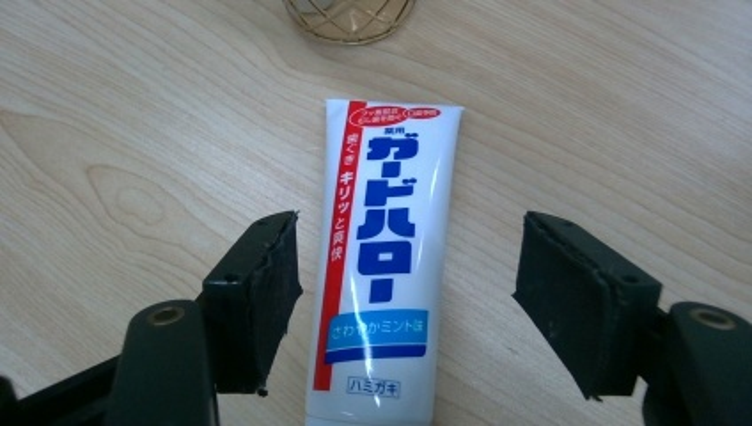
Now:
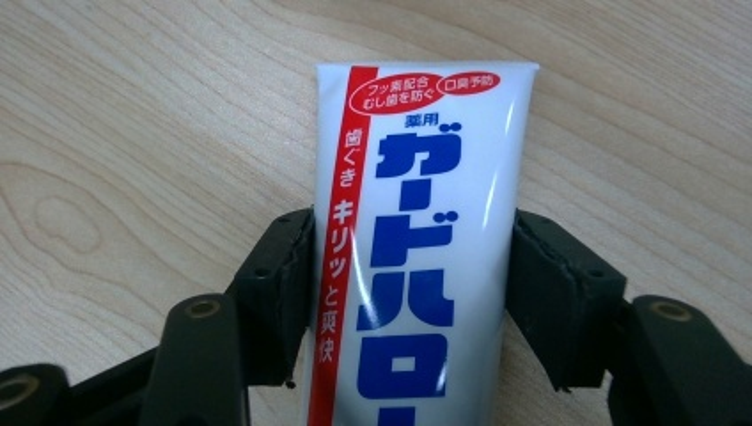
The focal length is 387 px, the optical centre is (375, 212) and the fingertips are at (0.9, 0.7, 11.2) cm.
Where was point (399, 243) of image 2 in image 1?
[382, 194]
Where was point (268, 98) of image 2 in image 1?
[287, 125]
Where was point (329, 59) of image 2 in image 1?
[331, 98]
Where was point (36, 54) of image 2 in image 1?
[124, 96]
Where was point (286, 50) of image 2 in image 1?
[298, 95]
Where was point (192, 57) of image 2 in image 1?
[233, 99]
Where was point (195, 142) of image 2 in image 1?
[236, 152]
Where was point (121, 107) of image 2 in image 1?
[183, 130]
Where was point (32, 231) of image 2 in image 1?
[113, 210]
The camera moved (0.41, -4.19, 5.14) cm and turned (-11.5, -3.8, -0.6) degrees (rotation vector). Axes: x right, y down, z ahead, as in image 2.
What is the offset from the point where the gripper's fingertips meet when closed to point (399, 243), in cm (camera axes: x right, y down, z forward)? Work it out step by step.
Match in image 1: (382, 194)
Lens distortion: small
Corrected for the turn = (382, 194) rotated by (11.5, 3.8, 0.6) degrees = (409, 114)
Shift in y = 114 - 243 = -129 px
Pixels from centre = 114 - 212 = -98 px
Depth = (focal length * move down - pixels from centre * move ahead) / shift = (387 * (-4.19) - (-98) * 5.14) / (-129) = (-1621.53 - (-503.72)) / (-129) = -1117.81 / (-129) = 8.7 cm
Right of the camera = (x - centre x) * depth / focal length = (399 - 375) * 8.7 / 387 = 0.5 cm
Down from the camera = (y - centre y) * depth / focal length = (243 - 212) * 8.7 / 387 = 0.7 cm
From the fingertips = (right, down, depth) - fingertips = (0.5, 0.7, 8.7) - (0.9, 0.7, 11.2) = (-0.4, 0.0, -2.5) cm
Between the fingers? yes
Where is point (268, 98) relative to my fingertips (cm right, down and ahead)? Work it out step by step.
Match in image 1: (287, 125)
Lens distortion: small
Corrected for the turn = (287, 125) rotated by (11.5, 3.8, 0.6) degrees = (310, 39)
Shift in y = 39 - 98 = -59 px
Pixels from centre = 39 - 212 = -173 px
Depth = (focal length * move down - pixels from centre * move ahead) / shift = (387 * (-4.19) - (-173) * 5.14) / (-59) = (-1621.53 - (-889.22)) / (-59) = -732.31 / (-59) = 12.4 cm
Right of the camera = (x - centre x) * depth / focal length = (268 - 375) * 12.4 / 387 = -3.4 cm
Down from the camera = (y - centre y) * depth / focal length = (98 - 212) * 12.4 / 387 = -3.7 cm
From the fingertips = (right, down, depth) - fingertips = (-3.4, -3.7, 12.4) - (0.9, 0.7, 11.2) = (-4.3, -4.4, 1.2) cm
Between the fingers? no
